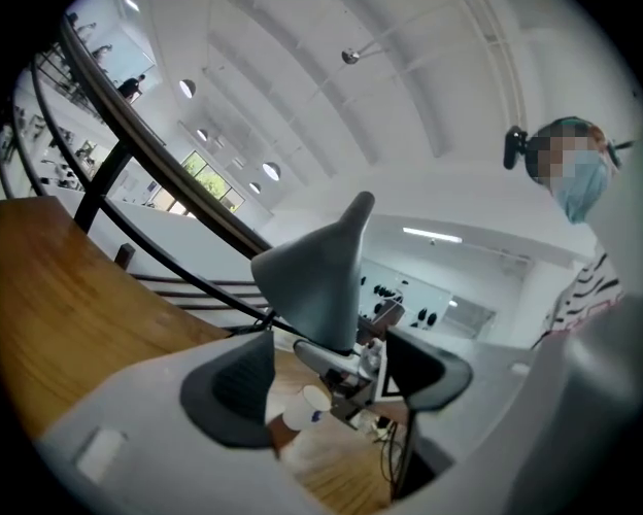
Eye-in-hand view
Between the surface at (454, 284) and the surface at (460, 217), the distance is 2.43 m.
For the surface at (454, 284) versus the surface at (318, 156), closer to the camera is the surface at (454, 284).
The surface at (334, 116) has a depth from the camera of 2.86 m.
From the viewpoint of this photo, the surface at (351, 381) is 0.18 m away.
